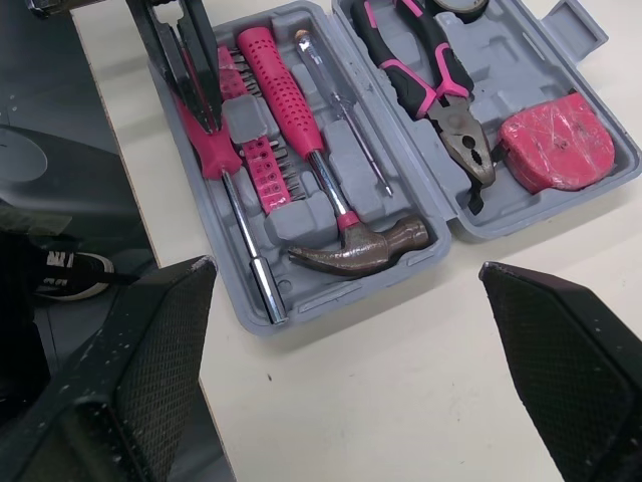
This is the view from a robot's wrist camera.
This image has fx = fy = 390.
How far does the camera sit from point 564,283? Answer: Around 7.7 cm.
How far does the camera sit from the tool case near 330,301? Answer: Around 19.8 cm.
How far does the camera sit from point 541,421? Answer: Around 7.7 cm.
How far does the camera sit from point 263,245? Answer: Around 22.0 cm.
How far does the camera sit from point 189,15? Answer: Around 19.1 cm.
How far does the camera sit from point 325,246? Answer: Around 22.3 cm.
